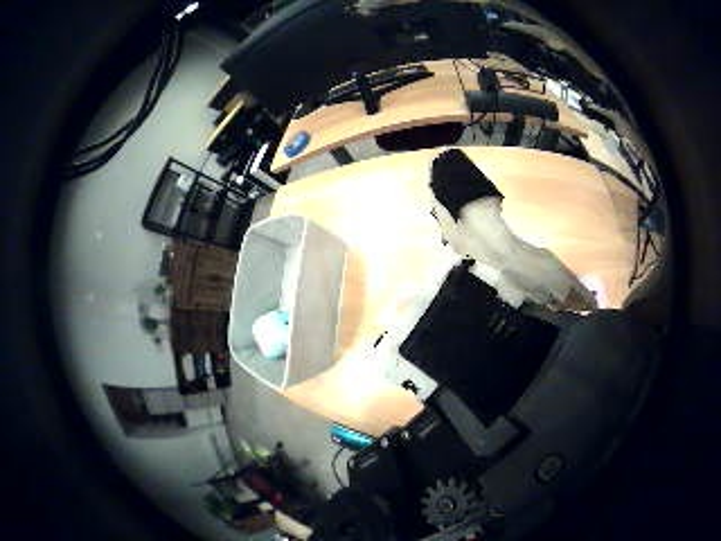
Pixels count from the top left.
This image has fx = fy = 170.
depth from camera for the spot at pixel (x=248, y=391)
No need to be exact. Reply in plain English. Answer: The range from the camera to the spot at pixel (x=248, y=391) is 160 cm.
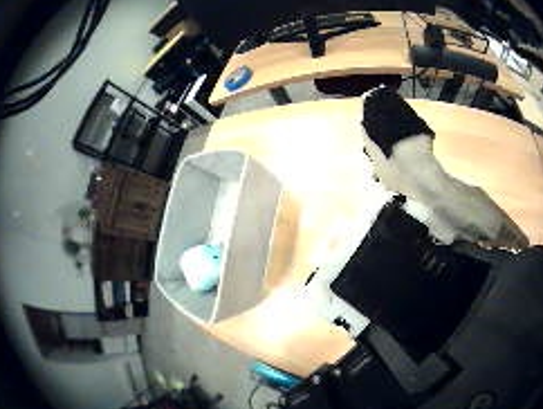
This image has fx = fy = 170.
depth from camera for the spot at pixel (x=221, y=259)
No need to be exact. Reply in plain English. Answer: The range from the camera to the spot at pixel (x=221, y=259) is 42 cm.
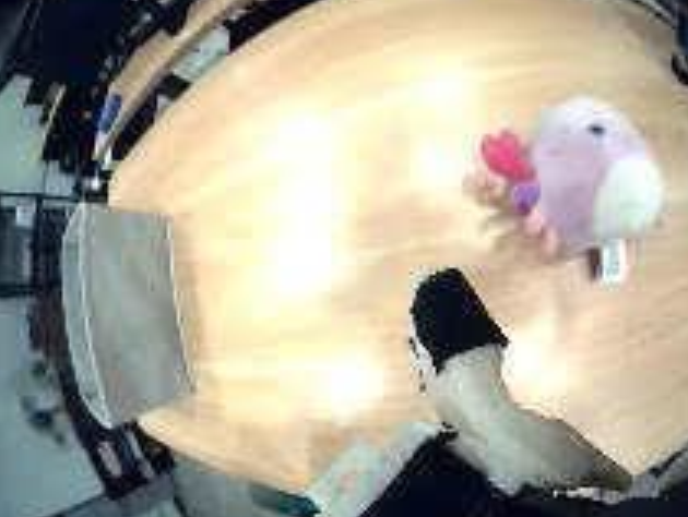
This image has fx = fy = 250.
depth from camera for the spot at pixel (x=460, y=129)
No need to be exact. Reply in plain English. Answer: The range from the camera to the spot at pixel (x=460, y=129) is 22 cm.
